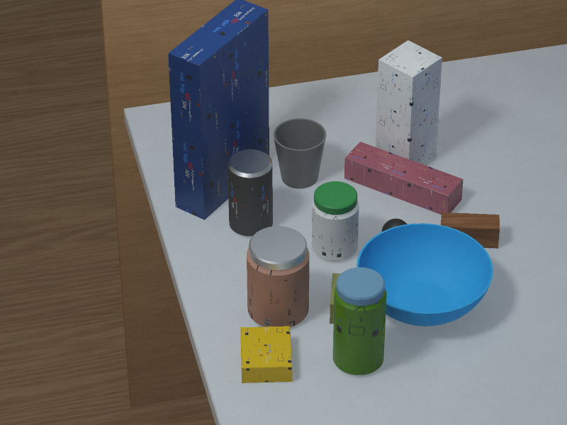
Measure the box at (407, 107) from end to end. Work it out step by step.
True size ≈ 17.8 cm
Edges: (404, 157), (411, 42)
Size in the image = √((411 − 404)² + (157 − 42)²) = 115 px
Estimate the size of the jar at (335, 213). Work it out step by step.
True size ≈ 11.8 cm
Edges: (335, 181), (335, 261)
Size in the image = 261 − 181 = 80 px
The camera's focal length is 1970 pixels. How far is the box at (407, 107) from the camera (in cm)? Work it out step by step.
Depth = focal length × true size / size in the image = 1970 × 17.8 / 115 = 304.9 cm
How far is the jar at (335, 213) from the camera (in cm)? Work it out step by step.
Depth = focal length × true size / size in the image = 1970 × 11.8 / 80 = 290.6 cm
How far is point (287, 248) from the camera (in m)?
2.73
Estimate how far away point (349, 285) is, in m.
2.65
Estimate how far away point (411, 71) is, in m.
2.94
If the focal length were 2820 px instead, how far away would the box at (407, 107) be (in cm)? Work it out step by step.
Depth = focal length × true size / size in the image = 2820 × 17.8 / 115 = 436.5 cm
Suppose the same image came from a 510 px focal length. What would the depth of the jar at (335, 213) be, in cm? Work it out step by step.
Depth = focal length × true size / size in the image = 510 × 11.8 / 80 = 75.2 cm
